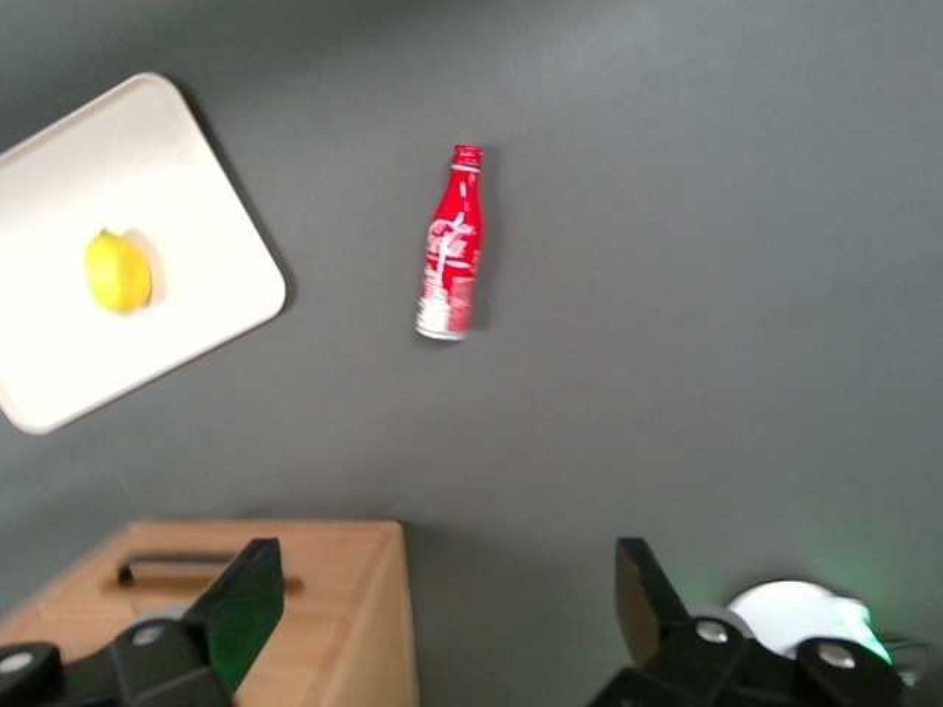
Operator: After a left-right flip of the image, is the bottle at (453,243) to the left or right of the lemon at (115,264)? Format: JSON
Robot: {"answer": "left"}
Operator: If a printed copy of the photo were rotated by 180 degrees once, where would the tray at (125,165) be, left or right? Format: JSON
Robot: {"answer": "right"}
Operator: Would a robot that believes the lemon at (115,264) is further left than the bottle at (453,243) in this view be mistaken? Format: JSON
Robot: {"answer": "no"}
